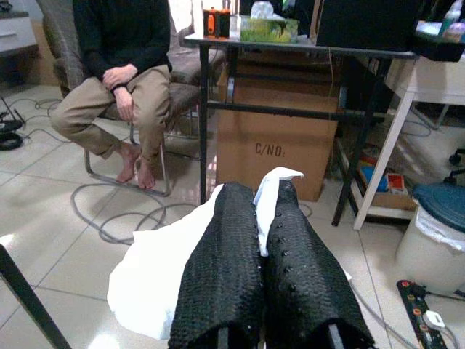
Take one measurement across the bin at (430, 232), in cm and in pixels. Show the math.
Actual size ≈ 34.4 cm
Endpoints: (430, 185), (430, 291)
Size in the image = 291 − 185 = 106 px
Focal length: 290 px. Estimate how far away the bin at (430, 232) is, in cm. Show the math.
Distance = focal length × actual size / size in the image = 290 × 34.4 / 106 = 94.1 cm
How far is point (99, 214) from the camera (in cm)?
119.0
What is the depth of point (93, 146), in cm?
120.3
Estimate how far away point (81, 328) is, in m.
0.818
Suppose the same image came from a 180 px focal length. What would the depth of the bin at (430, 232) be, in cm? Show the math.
Distance = focal length × actual size / size in the image = 180 × 34.4 / 106 = 58.4 cm
